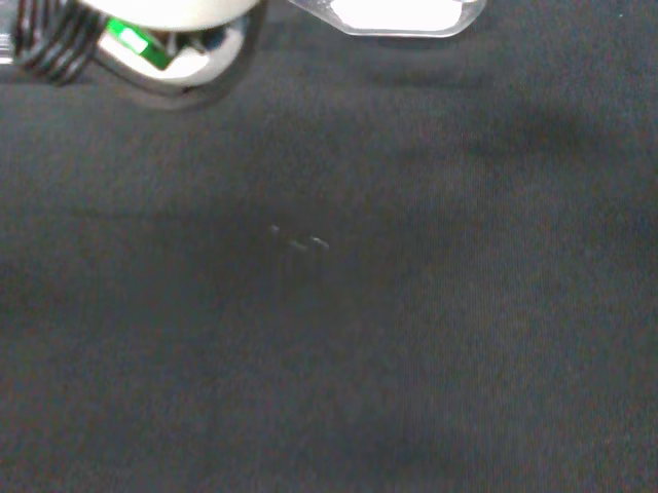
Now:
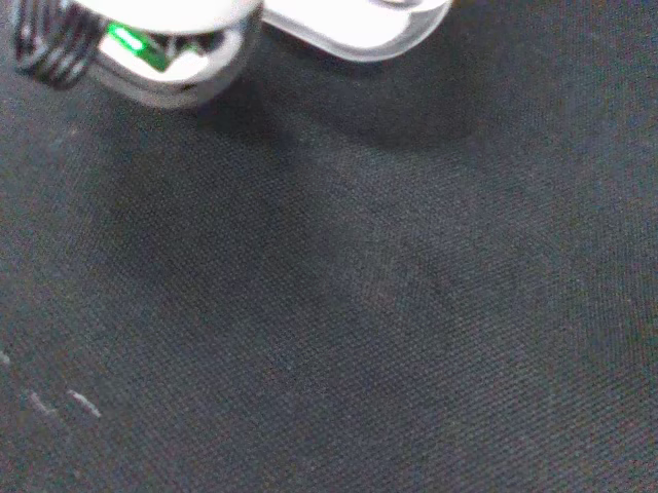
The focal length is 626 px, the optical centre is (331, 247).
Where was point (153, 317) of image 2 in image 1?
[340, 201]
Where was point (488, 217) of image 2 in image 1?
[510, 121]
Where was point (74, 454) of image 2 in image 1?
[320, 265]
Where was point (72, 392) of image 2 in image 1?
[311, 240]
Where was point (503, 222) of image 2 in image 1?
[519, 123]
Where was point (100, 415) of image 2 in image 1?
[327, 247]
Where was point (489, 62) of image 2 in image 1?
[498, 31]
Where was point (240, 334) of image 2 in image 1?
[386, 202]
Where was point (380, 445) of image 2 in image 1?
[469, 242]
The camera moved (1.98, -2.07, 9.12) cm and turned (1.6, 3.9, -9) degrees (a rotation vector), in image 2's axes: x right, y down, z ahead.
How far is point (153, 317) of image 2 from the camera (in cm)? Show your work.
In image 1: (340, 201)
Lens distortion: small
Without the rotation = (340, 201) rotated by (-1.6, -3.9, 9) degrees = (303, 217)
Shift in x = 303 - 153 = 150 px
Pixels from centre = 303 - 331 = -28 px
Depth = (focal length * move right - pixels from centre * move ahead) / shift = (626 * 1.98 - (-28) * 9.12) / 150 = (1239.48 - (-255.36)) / 150 = 1494.84 / 150 = 10.0 cm
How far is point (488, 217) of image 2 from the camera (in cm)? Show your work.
In image 1: (510, 121)
Lens distortion: small
Without the rotation = (510, 121) rotated by (-1.6, -3.9, 9) degrees = (480, 167)
Shift in y = 167 - 217 = -50 px
Pixels from centre = 167 - 247 = -80 px
Depth = (focal length * move down - pixels from centre * move ahead) / shift = (626 * (-2.07) - (-80) * 9.12) / (-50) = (-1295.82 - (-729.6)) / (-50) = -566.22 / (-50) = 11.3 cm
